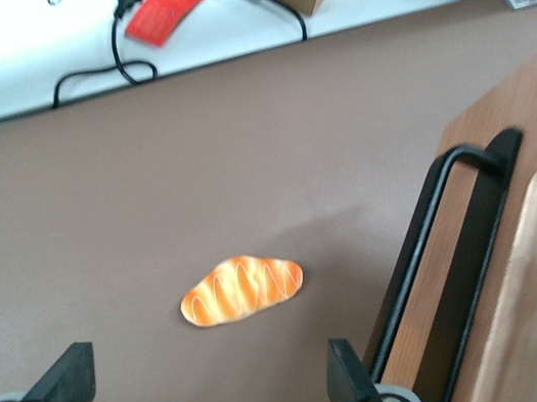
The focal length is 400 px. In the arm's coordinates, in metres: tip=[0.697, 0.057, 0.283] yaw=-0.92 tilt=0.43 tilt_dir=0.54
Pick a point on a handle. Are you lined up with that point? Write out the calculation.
Handle: pixel (472, 267)
Going straight down, the gripper lands at: (212, 315)
Offset right in the image ≈ 0.129 m
Offset up in the image ≈ 0.025 m
Image right, in the arm's axes = (cos(yaw), sin(yaw)) = (cos(-0.92), sin(-0.92)) = (0.606, -0.796)
Image up, in the arm's axes = (-sin(yaw), cos(yaw)) = (0.796, 0.606)
Move = offset right × image right + offset up × image up = 0.129 × (0.606, -0.796) + 0.025 × (0.796, 0.606) = (0.098, -0.088) m
Goal = tip + move = (0.697, 0.057) + (0.098, -0.088) = (0.795, -0.031) m
Distance to move = √(0.098² + (-0.088)²) = 0.132 m
Lined up (within 0.02 m)? 0.132 ≥ 0.02, so no
